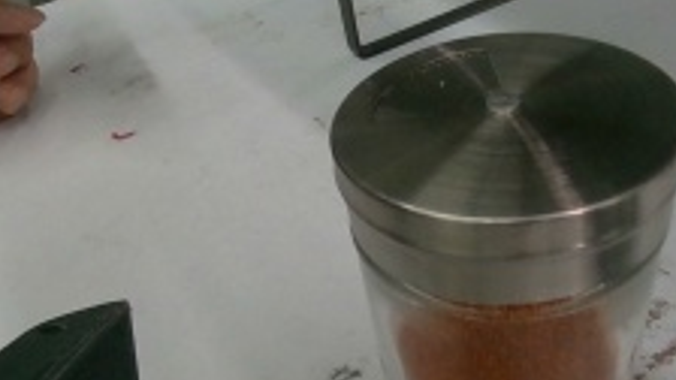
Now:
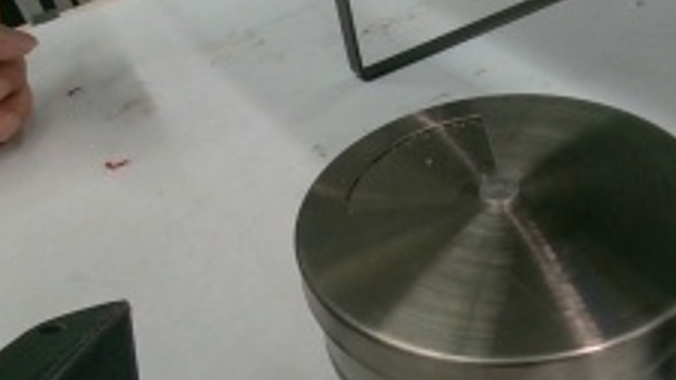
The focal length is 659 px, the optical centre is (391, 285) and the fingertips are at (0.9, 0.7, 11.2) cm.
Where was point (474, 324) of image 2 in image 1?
[483, 195]
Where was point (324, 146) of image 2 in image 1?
[323, 118]
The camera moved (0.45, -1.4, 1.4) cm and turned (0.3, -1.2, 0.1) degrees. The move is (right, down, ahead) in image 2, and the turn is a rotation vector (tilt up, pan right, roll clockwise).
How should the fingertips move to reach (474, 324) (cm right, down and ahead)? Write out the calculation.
Same point in image 1: (483, 195)
Lens distortion: small
Without the rotation = (483, 195) rotated by (-0.3, 1.2, -0.1) degrees = (497, 198)
Parallax in y = 198 − 324 = -126 px
Pixels from centre = 198 − 285 = -87 px
Depth = (focal length × move down − pixels from centre × move ahead) / parallax = (659 × (-1.4) − (-87) × 1.4) / (-126) = (-922.6 − (-121.8)) / (-126) = -800.8 / (-126) = 6.4 cm
Right of the camera = (x − centre x) × depth / focal length = (474 − 391) × 6.4 / 659 = 0.8 cm
Down from the camera = (y − centre y) × depth / focal length = (324 − 285) × 6.4 / 659 = 0.4 cm
Offset = (right, down, depth) − fingertips = (0.8, 0.4, 6.4) − (0.9, 0.7, 11.2) = (-0.1, -0.3, -4.8) cm
If I closed now, would that point be between the fingertips? maybe
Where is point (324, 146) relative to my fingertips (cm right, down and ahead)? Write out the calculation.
Same point in image 1: (323, 118)
Lens distortion: small
Without the rotation = (323, 118) rotated by (-0.3, 1.2, -0.1) degrees = (337, 122)
Parallax in y = 122 − 146 = -24 px
Pixels from centre = 122 − 285 = -163 px
Depth = (focal length × move down − pixels from centre × move ahead) / parallax = (659 × (-1.4) − (-163) × 1.4) / (-24) = (-922.6 − (-228.2)) / (-24) = -694.4 / (-24) = 28.9 cm
Right of the camera = (x − centre x) × depth / focal length = (324 − 391) × 28.9 / 659 = -2.9 cm
Down from the camera = (y − centre y) × depth / focal length = (146 − 285) × 28.9 / 659 = -6.1 cm
Offset = (right, down, depth) − fingertips = (-2.9, -6.1, 28.9) − (0.9, 0.7, 11.2) = (-3.8, -6.8, 17.7) cm
If I closed now, would that point be between the fingertips? no
